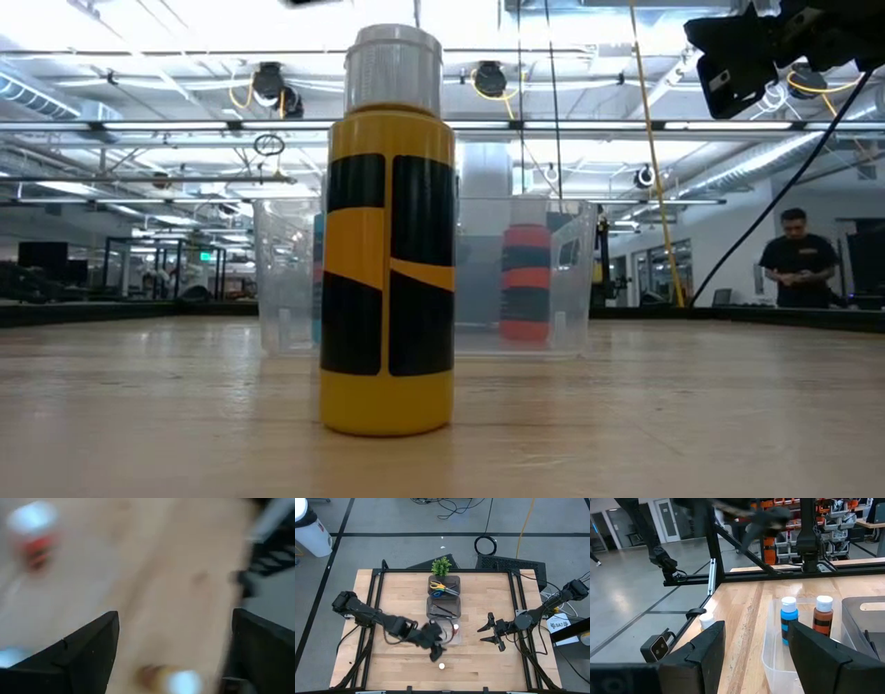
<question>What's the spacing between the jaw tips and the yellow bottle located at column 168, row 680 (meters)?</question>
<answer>0.159</answer>
